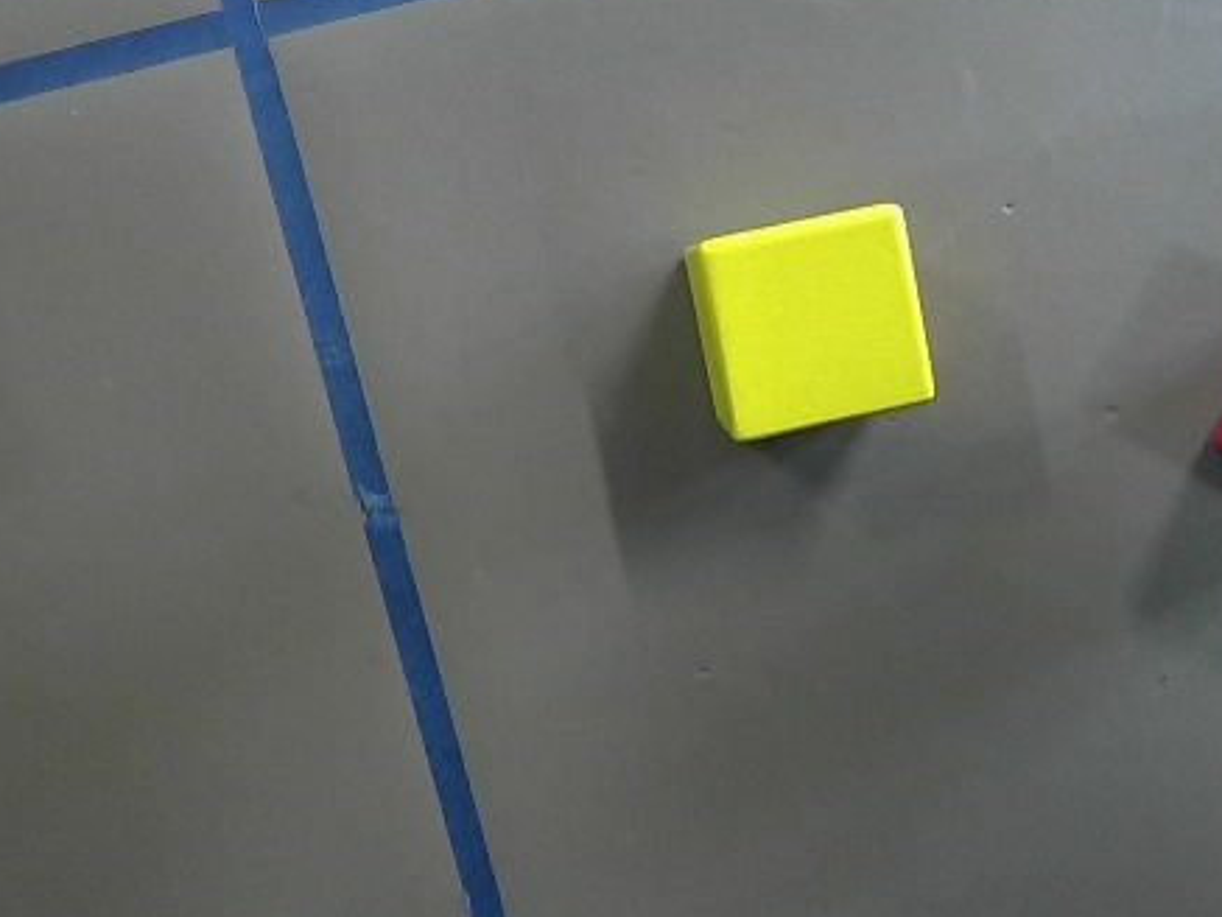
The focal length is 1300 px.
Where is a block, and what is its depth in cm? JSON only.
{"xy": [809, 314], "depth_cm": 30.9}
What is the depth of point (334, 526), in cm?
35.8
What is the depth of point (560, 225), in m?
0.353
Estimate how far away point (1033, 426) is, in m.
0.363
